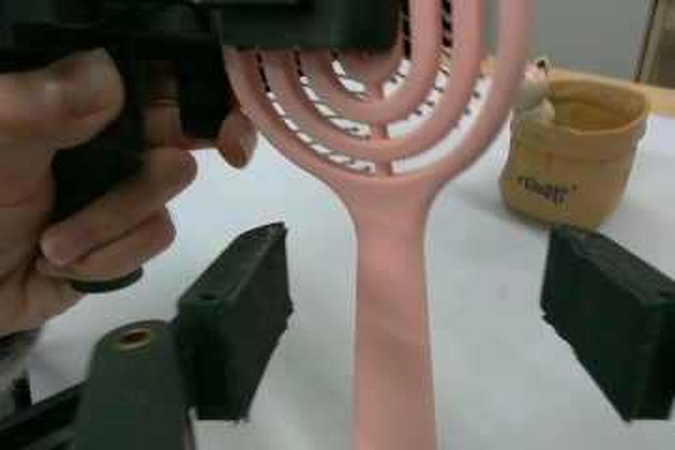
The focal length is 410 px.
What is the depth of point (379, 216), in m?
0.110
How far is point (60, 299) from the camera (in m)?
0.157
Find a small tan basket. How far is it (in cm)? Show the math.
Position in the image: (563, 182)
Opposite edges: (547, 219), (593, 81)
Apparent size = √((593 − 547)² + (219 − 81)²) = 145 px
True size ≈ 9.6 cm
Distance from the camera = focal length × true size / apparent size = 410 × 9.6 / 145 = 27.1 cm
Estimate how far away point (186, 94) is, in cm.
15.5
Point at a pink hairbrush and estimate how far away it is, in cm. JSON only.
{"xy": [325, 90], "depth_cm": 10.1}
